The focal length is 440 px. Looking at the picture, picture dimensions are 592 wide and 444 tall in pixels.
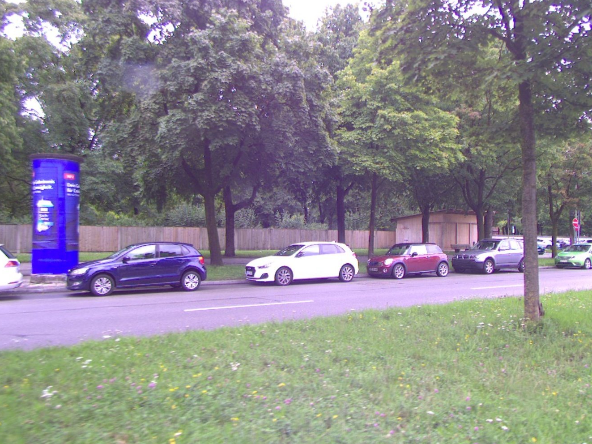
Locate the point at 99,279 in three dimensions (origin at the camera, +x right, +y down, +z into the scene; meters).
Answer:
(-5.34, 1.51, 11.96)

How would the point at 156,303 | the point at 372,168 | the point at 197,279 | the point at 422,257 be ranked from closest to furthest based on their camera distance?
the point at 156,303 → the point at 197,279 → the point at 422,257 → the point at 372,168

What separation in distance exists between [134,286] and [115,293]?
1.73 meters

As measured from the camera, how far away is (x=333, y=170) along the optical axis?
24.7 meters

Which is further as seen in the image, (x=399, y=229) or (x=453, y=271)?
(x=399, y=229)

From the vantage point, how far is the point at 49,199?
1420cm

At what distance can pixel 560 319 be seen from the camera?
5.95m

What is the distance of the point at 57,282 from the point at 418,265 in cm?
1331

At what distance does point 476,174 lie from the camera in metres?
26.2

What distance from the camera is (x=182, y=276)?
13063 mm

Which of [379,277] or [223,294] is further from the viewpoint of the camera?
[379,277]

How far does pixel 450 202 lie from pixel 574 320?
3433 cm

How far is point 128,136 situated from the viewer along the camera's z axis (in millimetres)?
15982

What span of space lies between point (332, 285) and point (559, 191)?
23.3 m

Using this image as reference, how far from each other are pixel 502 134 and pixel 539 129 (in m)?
0.52

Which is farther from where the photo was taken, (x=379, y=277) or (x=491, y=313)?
(x=379, y=277)

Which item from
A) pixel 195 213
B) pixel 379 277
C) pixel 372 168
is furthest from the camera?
pixel 195 213

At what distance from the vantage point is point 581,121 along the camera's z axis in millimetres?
7240

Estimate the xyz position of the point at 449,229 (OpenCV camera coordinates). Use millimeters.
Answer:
(14598, 708, 41912)

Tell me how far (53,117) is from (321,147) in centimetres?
2391

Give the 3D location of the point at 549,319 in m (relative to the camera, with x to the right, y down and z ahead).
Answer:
(3.42, 1.26, 5.89)

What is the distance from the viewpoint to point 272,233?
1533 inches

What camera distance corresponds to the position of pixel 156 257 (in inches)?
503
